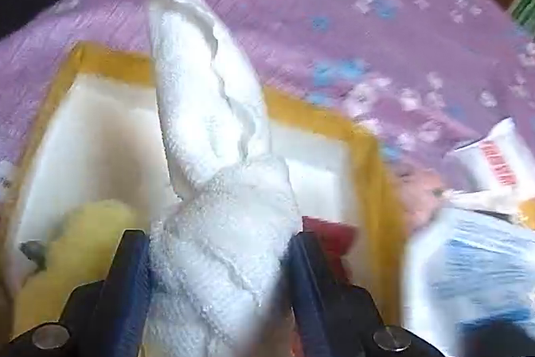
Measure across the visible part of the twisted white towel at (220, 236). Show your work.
True size ~ 3.5 cm
Opposite edges: (151, 237), (292, 236)
Size in the image = sqrt((292 - 151)**2 + (237 - 236)**2) = 141 px
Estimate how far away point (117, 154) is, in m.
0.250
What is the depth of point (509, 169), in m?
0.358
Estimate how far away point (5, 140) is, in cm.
22.8
